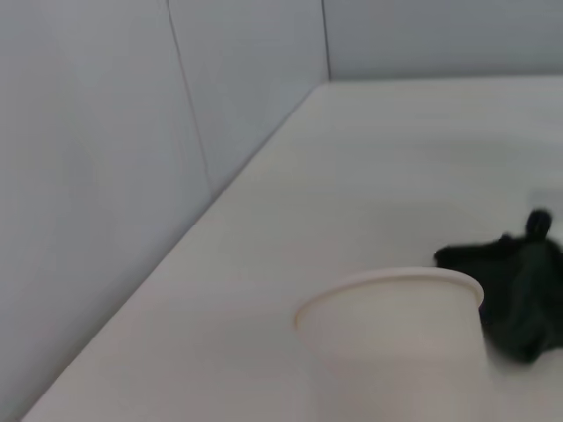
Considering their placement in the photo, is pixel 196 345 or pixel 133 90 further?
pixel 133 90

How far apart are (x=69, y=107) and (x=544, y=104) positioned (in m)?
0.566

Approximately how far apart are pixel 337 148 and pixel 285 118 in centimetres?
12.7

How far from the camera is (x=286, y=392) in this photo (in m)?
0.361

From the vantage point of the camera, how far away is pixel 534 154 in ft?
1.900

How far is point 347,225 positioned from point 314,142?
0.197m

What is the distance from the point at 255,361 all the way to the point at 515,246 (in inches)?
8.83

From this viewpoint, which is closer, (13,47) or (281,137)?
(13,47)

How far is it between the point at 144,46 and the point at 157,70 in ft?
0.087

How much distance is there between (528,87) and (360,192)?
0.335 metres

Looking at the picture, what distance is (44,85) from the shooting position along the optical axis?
1.240 ft

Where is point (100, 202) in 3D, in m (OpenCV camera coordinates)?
(-0.143, -0.009, 0.440)

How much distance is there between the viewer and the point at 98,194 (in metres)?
0.436

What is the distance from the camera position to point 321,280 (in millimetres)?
455

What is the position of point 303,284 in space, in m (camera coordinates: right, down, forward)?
(0.024, 0.060, 0.453)

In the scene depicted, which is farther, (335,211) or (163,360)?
(335,211)

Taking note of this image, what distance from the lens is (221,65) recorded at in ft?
1.919

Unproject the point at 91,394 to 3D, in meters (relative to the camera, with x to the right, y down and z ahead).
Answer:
(-0.130, 0.128, 0.383)

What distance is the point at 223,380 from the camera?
0.378 metres

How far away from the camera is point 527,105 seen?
68.7 centimetres

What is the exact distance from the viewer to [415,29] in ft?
2.640

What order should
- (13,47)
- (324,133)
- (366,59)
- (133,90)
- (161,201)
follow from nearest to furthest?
(13,47), (133,90), (161,201), (324,133), (366,59)

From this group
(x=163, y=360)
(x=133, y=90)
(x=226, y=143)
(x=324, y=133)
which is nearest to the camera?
(x=163, y=360)
